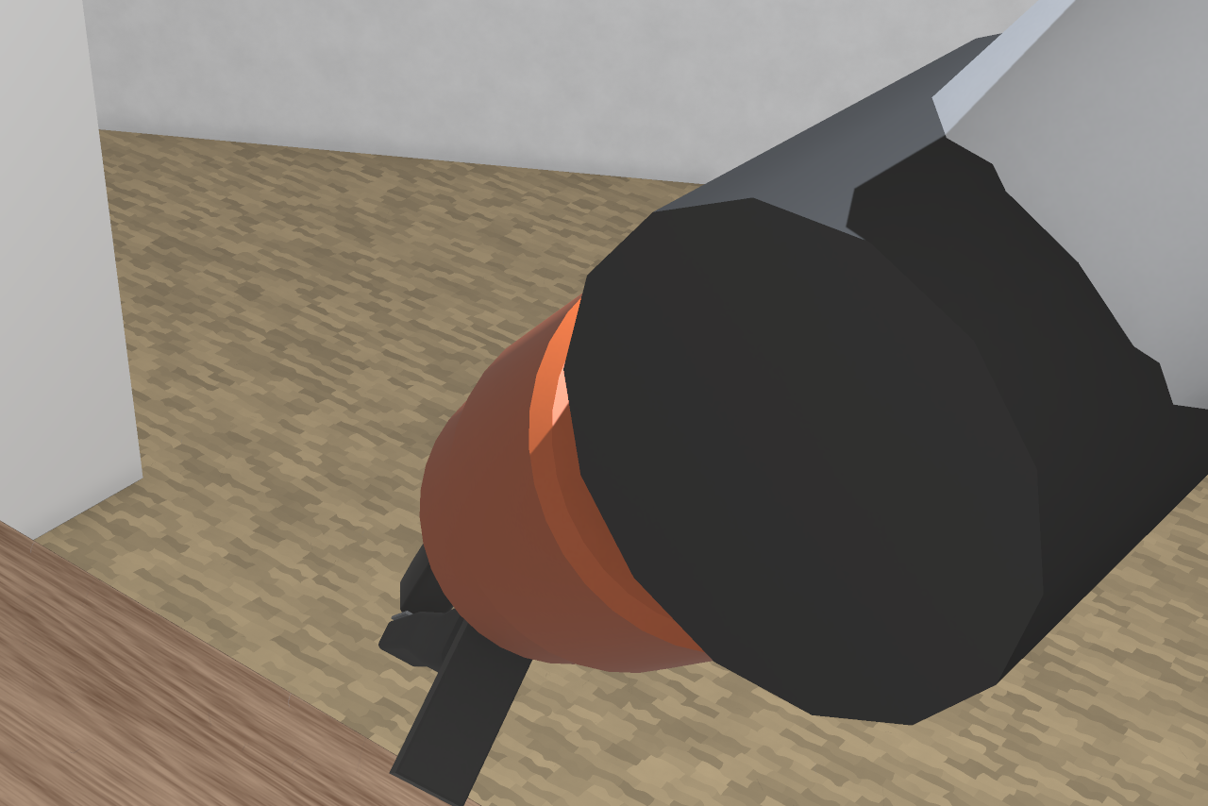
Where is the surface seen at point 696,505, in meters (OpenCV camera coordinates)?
(0.012, 0.013, 0.246)

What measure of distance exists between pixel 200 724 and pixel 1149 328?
764 millimetres

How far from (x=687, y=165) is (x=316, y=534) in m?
1.117

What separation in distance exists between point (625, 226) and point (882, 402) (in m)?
2.829

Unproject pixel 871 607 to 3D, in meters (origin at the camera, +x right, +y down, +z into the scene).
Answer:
(0.033, 0.025, 0.233)

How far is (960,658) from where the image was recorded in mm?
227

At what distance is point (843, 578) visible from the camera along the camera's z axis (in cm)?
23.4

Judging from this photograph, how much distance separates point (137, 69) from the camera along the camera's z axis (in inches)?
126.78

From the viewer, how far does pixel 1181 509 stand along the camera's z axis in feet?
7.906

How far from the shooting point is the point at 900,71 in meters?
3.013

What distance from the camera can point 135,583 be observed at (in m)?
2.228

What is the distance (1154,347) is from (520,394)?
12.5 cm

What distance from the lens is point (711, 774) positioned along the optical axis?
198.3 centimetres

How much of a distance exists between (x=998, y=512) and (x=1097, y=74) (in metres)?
0.053

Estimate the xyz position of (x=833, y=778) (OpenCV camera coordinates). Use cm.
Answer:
(23.9, 39.1, 198.3)

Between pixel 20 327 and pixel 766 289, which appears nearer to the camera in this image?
pixel 766 289

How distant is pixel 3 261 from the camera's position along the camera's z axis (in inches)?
82.87

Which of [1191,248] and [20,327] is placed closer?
[1191,248]

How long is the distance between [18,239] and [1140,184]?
202.7 cm

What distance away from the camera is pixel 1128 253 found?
0.726 ft
